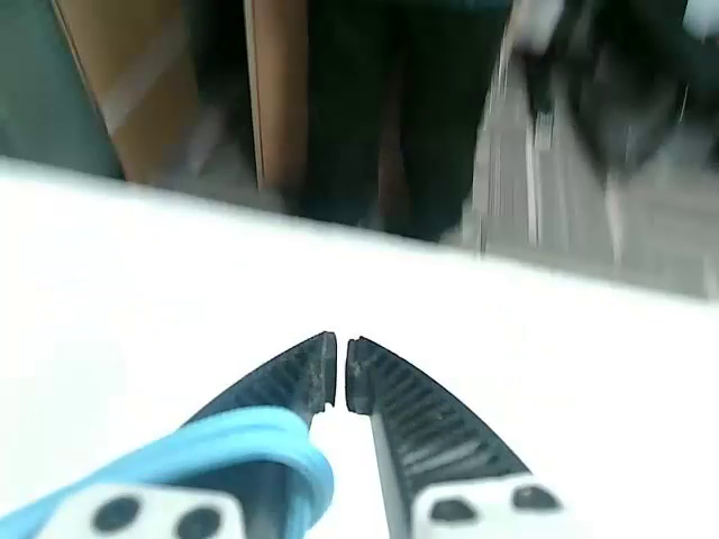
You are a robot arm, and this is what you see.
Question: Guess how far the spot at pixel (499, 249) is from the lens.
Answer: 130.4 cm

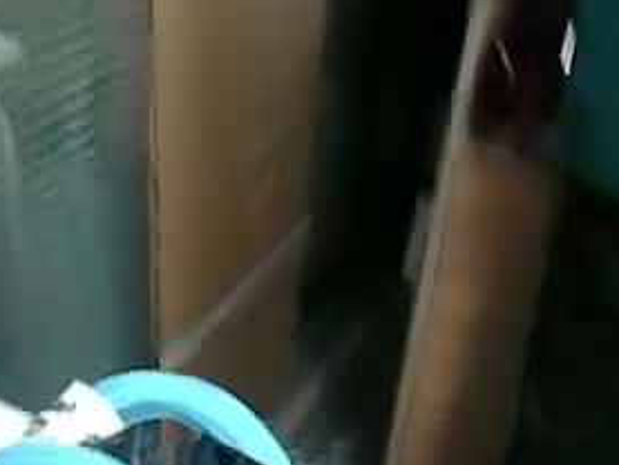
Question: Guess how far the spot at pixel (369, 347) is from the lens.
Answer: 186.3 cm

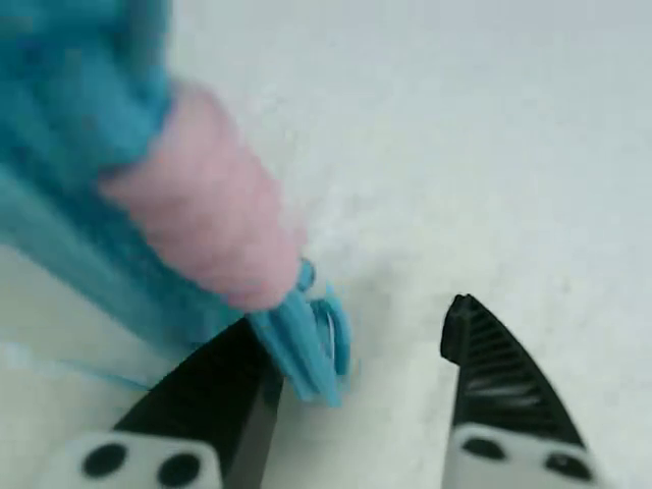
Question: Guess how far the spot at pixel (322, 108) is from the lens.
Answer: 22.4 cm

